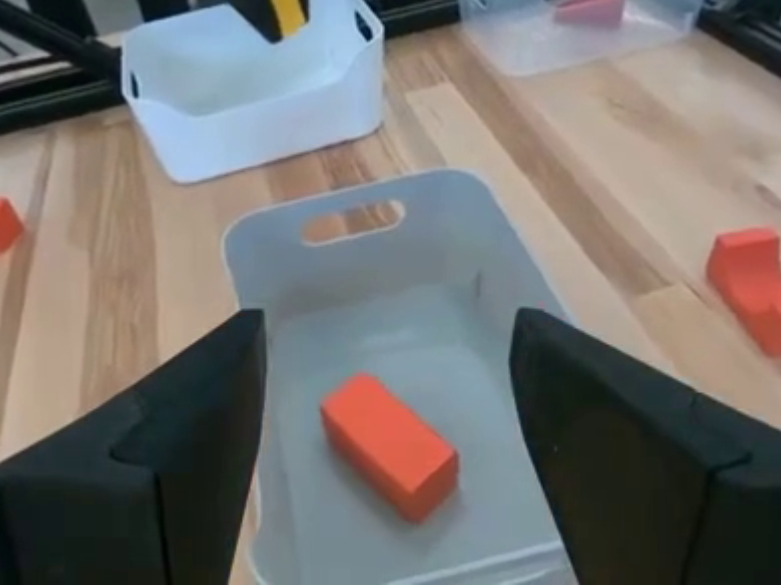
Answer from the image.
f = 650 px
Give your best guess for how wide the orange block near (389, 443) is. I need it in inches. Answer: Probably around 1.3 inches.
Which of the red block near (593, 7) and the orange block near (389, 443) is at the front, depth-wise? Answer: The orange block is nearer the lens.
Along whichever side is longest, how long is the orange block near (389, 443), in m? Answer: About 0.066 meters.
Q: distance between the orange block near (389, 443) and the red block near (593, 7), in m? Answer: approx 0.405 meters
